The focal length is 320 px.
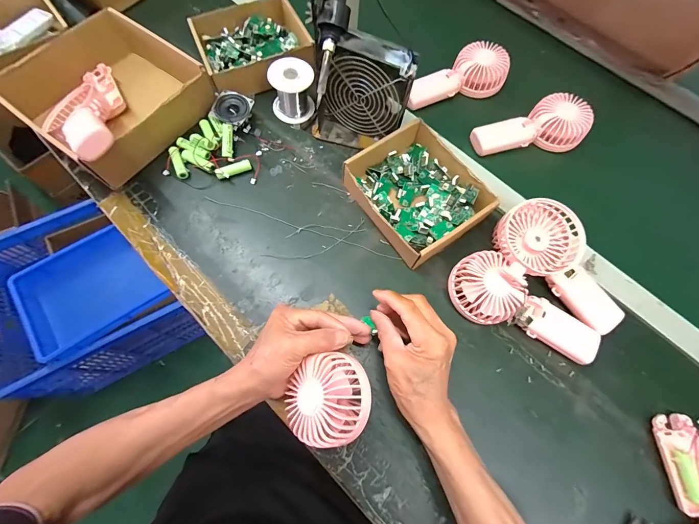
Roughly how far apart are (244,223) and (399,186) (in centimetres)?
22.3

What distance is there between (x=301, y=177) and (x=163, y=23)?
1.527ft

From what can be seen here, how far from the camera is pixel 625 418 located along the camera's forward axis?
1.241ft

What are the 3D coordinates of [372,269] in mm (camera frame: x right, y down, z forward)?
(31, 11, 432)

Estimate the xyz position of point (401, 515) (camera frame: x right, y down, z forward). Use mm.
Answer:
(54, 266, 336)

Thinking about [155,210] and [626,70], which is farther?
[626,70]

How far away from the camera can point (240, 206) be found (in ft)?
1.48

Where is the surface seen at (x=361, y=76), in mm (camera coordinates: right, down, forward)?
(16, -241, 415)

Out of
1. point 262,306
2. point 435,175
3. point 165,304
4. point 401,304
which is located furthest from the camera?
point 165,304

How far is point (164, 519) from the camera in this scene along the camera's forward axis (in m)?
0.40

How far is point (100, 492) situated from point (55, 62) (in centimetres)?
57.2

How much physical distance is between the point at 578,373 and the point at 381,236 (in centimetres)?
29.6

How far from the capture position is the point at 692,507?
0.33 meters

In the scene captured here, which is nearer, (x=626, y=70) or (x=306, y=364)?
(x=306, y=364)

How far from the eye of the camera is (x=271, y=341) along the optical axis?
318 mm

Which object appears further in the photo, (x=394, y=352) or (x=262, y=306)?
(x=262, y=306)

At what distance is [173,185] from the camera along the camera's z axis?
1.511ft

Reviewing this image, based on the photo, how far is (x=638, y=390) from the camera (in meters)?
0.39

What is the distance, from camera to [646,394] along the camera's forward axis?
0.39 metres

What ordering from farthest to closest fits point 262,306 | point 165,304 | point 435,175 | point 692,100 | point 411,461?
1. point 165,304
2. point 692,100
3. point 435,175
4. point 262,306
5. point 411,461

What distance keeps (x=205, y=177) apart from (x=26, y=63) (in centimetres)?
28.2

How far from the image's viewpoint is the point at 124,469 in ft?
1.00

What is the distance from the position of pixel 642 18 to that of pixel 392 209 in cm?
57.2
